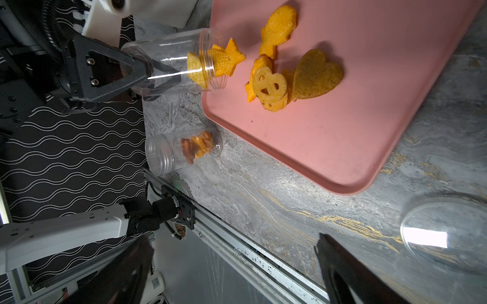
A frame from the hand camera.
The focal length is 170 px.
The width of the jar near 175,150 is 6 cm.
In the real scene, the jar near 175,150 and the pink tray near 333,135 are separated by 24 cm, point to point.
Comparing the jar near 175,150 and the pink tray near 333,135, the smaller distance from the camera belongs to the pink tray.
Along its longest axis, the jar near 175,150 measures 14 cm.
